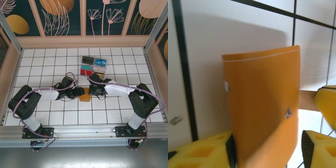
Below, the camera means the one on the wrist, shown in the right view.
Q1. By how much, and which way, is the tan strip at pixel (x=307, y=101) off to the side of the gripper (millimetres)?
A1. 41 millimetres to the right

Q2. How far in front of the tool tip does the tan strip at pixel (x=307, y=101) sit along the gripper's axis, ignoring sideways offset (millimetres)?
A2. 58 millimetres

